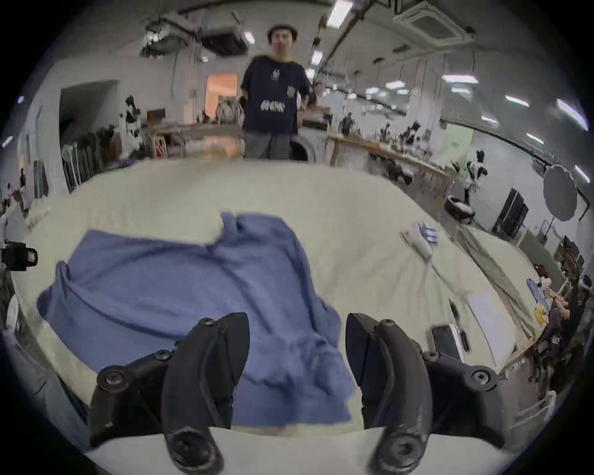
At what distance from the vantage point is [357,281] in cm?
35.0

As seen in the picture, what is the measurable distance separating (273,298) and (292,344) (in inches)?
3.53

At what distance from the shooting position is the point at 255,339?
0.228 meters

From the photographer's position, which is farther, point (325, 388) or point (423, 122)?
point (423, 122)

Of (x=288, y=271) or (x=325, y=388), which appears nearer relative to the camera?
(x=325, y=388)

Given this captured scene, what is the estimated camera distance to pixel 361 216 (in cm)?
60.4

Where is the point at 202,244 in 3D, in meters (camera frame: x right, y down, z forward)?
(-0.216, 0.016, 0.368)

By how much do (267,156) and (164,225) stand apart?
38.16 inches

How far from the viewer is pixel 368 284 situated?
345 millimetres

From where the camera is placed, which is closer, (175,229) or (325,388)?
(325,388)

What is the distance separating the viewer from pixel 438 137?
3.791 metres

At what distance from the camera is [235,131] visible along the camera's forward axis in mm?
1307

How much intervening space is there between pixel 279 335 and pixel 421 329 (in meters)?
0.270

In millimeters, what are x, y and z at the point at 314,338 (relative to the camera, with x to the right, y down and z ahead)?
(26, 151, 235)

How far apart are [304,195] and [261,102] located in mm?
893

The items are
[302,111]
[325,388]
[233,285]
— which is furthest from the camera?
[302,111]

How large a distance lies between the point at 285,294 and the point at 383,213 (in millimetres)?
560

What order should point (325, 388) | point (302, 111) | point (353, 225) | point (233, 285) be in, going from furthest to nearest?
point (302, 111), point (353, 225), point (233, 285), point (325, 388)

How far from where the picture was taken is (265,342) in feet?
0.744

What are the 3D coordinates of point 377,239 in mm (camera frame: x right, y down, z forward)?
(243, 5, 496)

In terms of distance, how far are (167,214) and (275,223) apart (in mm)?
337

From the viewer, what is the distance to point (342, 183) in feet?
2.943

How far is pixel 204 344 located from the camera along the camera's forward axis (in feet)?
0.222
